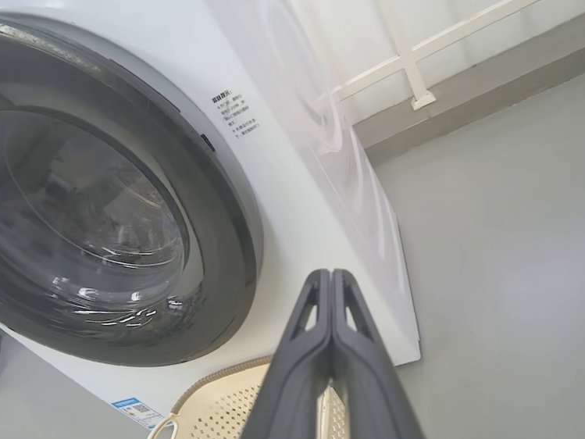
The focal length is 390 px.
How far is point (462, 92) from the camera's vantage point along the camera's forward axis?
3.397 ft

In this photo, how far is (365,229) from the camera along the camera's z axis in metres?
0.53

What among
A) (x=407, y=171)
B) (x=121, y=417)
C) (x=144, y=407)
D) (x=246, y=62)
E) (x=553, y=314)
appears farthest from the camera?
(x=407, y=171)

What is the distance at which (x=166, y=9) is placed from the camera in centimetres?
33.3

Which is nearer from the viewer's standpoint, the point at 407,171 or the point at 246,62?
the point at 246,62

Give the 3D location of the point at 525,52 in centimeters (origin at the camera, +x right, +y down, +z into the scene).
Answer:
(65.7, -47.3, 102.3)

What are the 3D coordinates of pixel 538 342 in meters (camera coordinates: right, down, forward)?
(0.330, 0.165, 0.489)

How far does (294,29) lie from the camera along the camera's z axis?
593 mm

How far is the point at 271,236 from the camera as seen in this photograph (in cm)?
45.7

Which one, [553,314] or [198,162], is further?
[553,314]

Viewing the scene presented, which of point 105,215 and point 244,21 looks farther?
point 105,215

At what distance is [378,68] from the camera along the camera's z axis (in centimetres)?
104.6

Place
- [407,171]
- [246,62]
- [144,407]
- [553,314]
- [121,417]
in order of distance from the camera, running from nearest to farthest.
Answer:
[246,62] < [553,314] < [144,407] < [121,417] < [407,171]

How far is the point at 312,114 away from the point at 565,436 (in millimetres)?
477

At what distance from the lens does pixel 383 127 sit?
111.1cm

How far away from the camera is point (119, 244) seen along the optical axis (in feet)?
1.80

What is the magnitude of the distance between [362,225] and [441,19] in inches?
32.03

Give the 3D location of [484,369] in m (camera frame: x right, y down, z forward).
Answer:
(0.263, 0.206, 0.505)

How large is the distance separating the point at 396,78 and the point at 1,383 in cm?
170.4

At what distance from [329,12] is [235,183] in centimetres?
84.0

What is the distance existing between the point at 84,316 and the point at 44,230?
0.14 metres

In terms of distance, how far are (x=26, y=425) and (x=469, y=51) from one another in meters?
1.66

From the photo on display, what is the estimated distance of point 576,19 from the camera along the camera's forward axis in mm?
1008
